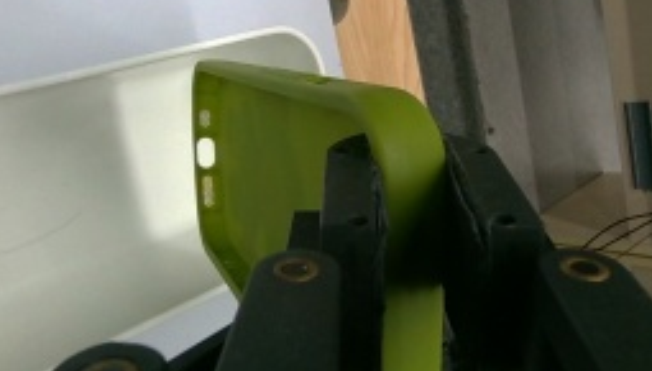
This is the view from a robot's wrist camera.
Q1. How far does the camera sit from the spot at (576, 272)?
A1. 6.8 centimetres.

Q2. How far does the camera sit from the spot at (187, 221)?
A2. 31.3 centimetres.

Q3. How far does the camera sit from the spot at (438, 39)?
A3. 137.8 centimetres.

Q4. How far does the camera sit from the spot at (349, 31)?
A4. 40.4 centimetres.

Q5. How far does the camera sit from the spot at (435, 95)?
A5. 138.2 centimetres.

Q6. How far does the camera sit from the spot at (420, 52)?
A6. 134.2 centimetres.

